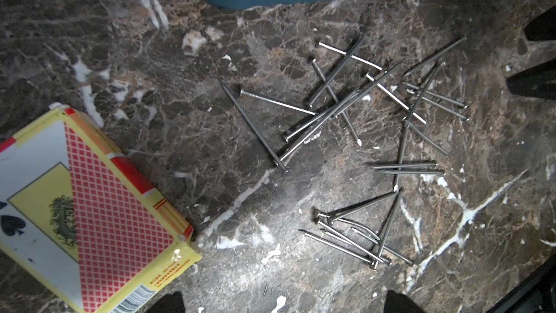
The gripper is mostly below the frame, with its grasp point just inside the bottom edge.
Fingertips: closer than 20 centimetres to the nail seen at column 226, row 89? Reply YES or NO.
YES.

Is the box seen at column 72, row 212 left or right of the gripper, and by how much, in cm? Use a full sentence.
Lining my fingers up with the box seen at column 72, row 212 takes a sideways move of 11.4 centimetres left.

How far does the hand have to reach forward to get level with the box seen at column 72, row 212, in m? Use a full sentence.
The forward offset of the box seen at column 72, row 212 from the gripper's fingertips along the gripper's axis is 0.035 metres.

